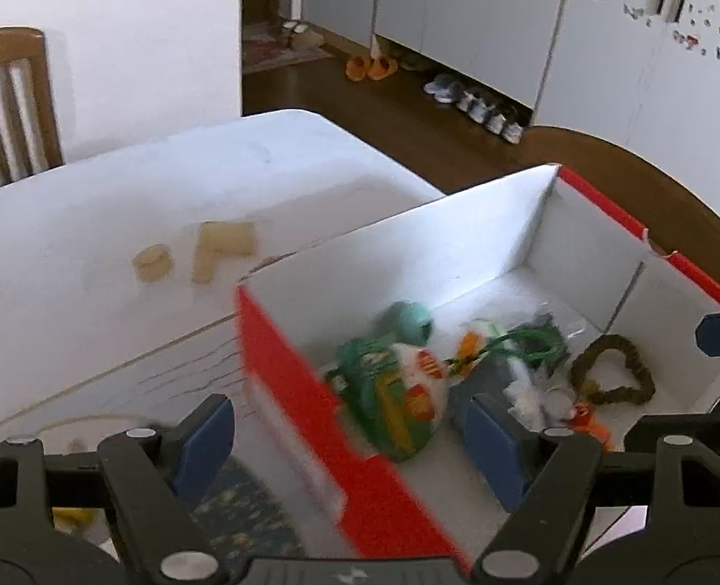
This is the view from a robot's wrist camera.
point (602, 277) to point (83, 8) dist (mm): 1170
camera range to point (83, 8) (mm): 984
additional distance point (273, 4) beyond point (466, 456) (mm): 2583
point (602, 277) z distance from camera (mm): 419
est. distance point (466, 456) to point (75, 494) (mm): 296
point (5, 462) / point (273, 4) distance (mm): 3376
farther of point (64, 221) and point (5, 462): point (64, 221)
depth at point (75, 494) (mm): 88
